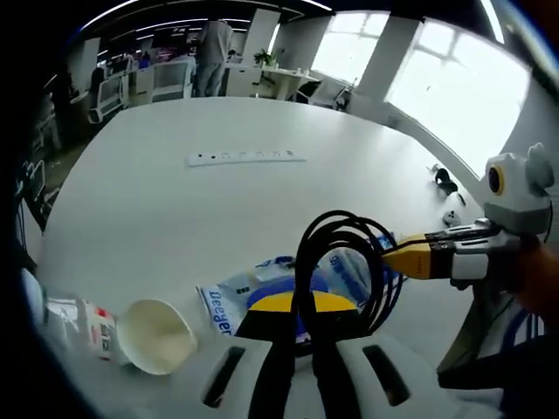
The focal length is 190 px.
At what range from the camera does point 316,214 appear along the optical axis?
345 mm

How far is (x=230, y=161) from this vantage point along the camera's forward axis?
1.250 feet

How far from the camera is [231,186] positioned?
331 mm

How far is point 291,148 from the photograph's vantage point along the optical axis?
49.0 cm

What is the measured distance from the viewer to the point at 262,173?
1.257ft

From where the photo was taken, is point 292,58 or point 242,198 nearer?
point 242,198

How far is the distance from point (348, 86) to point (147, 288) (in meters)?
3.521

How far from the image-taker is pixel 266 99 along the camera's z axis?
0.804 meters

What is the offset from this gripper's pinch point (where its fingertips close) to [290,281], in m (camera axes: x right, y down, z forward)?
(-0.007, 0.037, 0.107)

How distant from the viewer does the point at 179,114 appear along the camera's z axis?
497mm

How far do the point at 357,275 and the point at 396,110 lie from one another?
263.3cm

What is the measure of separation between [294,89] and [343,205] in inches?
131.08

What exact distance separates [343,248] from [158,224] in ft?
0.971

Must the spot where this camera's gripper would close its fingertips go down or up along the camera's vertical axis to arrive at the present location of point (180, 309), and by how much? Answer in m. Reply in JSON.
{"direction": "down", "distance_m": 0.065}

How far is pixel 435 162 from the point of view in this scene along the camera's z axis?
112.7 centimetres

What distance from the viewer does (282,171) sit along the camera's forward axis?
0.405 m

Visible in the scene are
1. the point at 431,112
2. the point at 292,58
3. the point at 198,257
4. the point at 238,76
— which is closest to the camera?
the point at 198,257

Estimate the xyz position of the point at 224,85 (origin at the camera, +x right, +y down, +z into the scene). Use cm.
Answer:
(-111.4, -196.3, 213.6)

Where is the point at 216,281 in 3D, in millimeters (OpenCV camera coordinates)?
(-104, 86, 211)

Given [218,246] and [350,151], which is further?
[350,151]

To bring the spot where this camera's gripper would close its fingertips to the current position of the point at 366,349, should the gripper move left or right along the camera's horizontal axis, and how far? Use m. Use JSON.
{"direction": "right", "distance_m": 0.029}

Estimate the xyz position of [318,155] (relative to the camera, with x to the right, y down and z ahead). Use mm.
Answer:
(59, -167, 506)

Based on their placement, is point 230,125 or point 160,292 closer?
point 160,292

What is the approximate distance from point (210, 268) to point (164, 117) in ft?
1.979

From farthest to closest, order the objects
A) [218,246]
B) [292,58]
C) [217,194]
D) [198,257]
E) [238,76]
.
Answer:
1. [292,58]
2. [238,76]
3. [217,194]
4. [218,246]
5. [198,257]

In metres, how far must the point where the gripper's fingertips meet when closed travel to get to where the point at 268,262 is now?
0.124

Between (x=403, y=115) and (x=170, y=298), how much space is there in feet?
9.016
